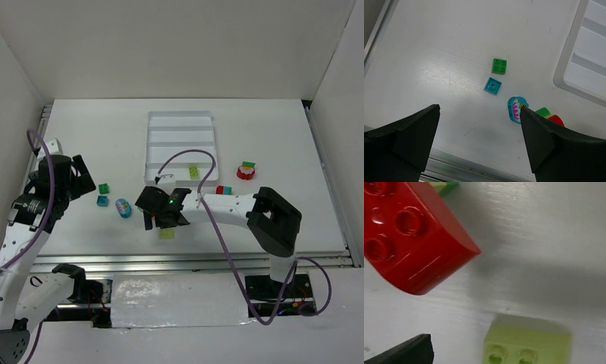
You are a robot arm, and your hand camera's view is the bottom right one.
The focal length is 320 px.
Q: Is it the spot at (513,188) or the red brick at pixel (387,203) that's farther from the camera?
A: The spot at (513,188) is farther.
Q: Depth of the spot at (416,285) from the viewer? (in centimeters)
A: It's about 12.8 centimeters away.
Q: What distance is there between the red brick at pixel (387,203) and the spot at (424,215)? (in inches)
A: About 0.5 inches.
